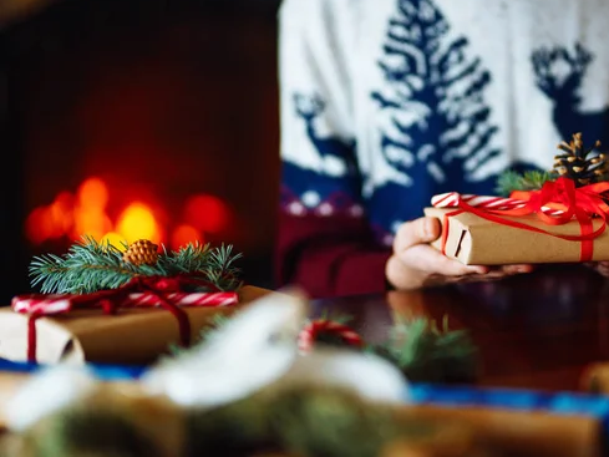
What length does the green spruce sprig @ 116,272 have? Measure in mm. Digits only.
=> 168
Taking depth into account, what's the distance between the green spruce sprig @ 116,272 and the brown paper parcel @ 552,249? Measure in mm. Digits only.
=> 398
